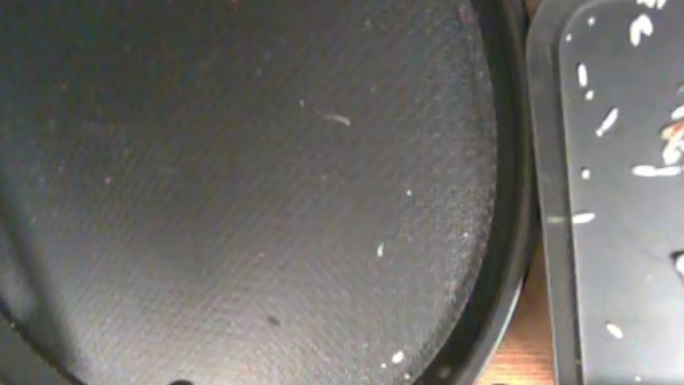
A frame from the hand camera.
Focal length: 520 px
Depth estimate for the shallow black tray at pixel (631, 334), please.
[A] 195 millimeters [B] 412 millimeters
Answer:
A
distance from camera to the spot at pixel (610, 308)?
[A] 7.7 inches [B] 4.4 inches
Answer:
A
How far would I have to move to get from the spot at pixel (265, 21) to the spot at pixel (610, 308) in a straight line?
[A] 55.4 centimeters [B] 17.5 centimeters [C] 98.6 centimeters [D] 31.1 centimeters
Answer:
B
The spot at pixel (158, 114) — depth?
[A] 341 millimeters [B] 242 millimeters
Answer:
B
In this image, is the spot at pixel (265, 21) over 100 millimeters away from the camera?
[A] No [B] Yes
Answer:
B
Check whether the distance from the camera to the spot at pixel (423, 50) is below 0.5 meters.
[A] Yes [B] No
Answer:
A
